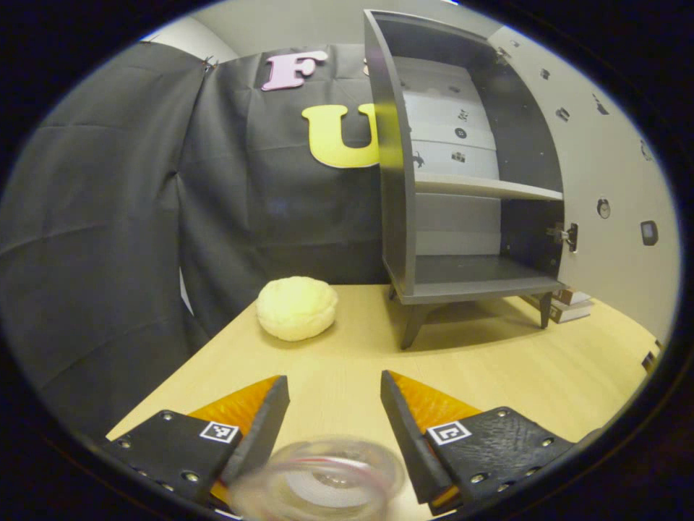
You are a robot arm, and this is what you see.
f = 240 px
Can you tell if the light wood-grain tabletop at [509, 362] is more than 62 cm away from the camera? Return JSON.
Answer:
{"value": false}
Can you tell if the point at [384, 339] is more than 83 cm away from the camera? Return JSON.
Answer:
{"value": false}
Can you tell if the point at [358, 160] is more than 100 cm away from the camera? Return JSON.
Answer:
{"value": false}
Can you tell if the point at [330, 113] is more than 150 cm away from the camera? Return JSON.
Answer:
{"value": false}
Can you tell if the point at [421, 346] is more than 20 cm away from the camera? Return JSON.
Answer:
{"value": true}
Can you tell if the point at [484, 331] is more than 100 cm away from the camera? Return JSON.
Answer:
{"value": false}
